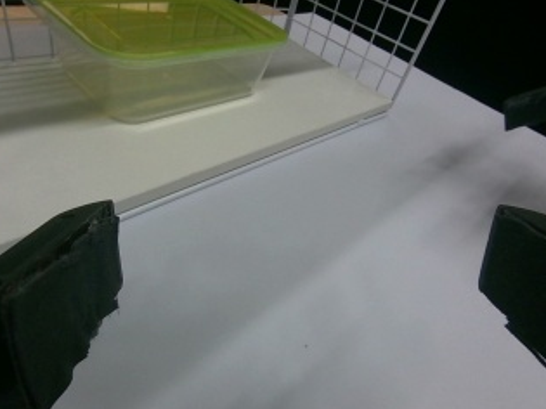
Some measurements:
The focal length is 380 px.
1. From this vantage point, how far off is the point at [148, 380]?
Around 14.5cm
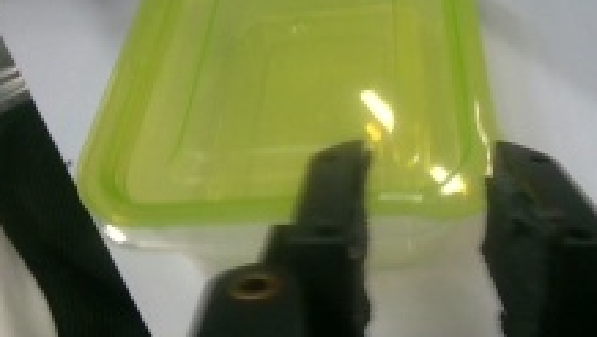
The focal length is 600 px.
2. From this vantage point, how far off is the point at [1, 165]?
Around 27.9cm
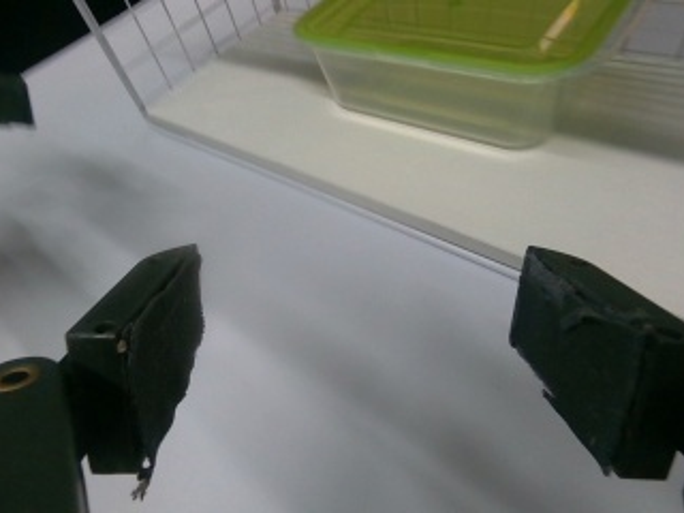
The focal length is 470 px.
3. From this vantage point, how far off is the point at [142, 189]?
Around 29.2cm
